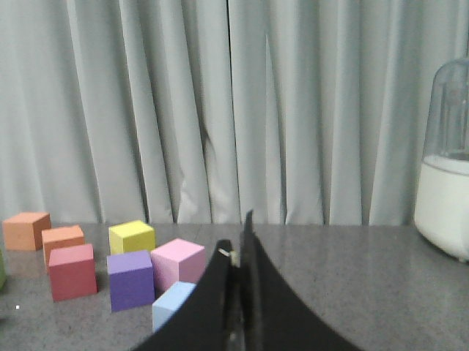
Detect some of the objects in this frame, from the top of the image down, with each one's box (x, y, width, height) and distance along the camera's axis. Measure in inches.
gray curtain: [0, 0, 469, 224]; 31.0 in
white container: [414, 59, 55, 201]; 25.3 in
orange cube: [2, 212, 49, 39]; 27.5 in
yellow cube: [109, 220, 47, 34]; 24.9 in
orange cube: [42, 225, 43, 47]; 24.5 in
pink cube: [150, 238, 56, 54]; 21.0 in
pink cube: [49, 244, 48, 57]; 21.0 in
purple cube: [107, 250, 48, 62]; 20.0 in

